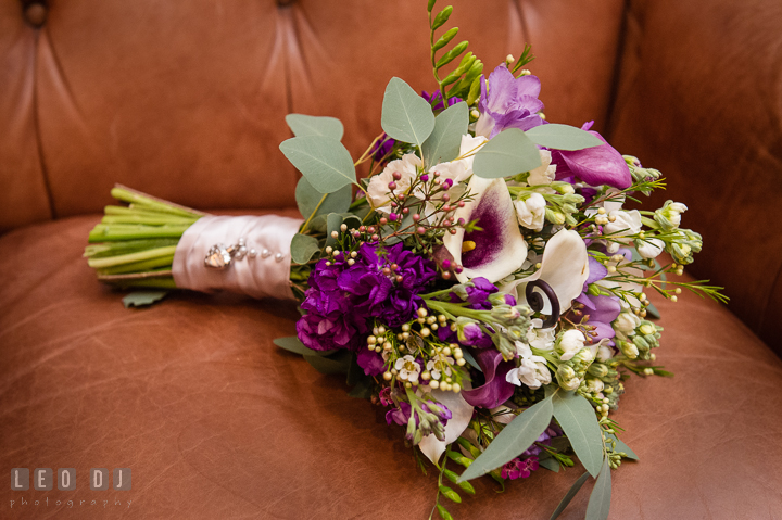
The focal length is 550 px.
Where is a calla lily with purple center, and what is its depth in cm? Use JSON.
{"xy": [491, 236], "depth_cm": 33.8}
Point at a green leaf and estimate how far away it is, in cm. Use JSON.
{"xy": [513, 440], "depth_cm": 30.8}
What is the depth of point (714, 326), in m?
0.478
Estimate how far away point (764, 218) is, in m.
0.456
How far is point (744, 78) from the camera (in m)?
0.465
